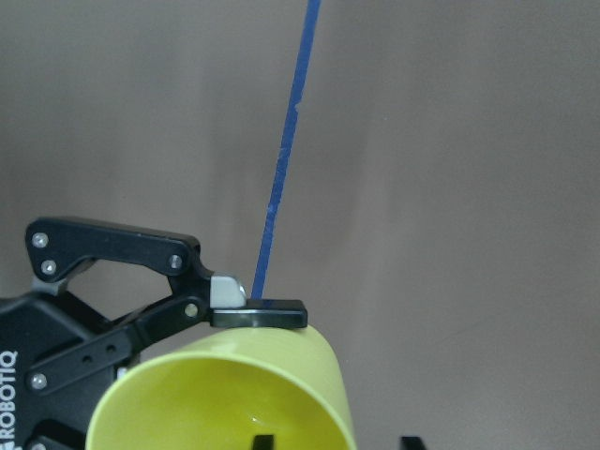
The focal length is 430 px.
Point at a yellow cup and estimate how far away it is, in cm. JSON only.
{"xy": [238, 384], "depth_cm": 19.5}
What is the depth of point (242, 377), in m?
0.195
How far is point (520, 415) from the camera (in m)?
0.287
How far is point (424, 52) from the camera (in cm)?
29.2
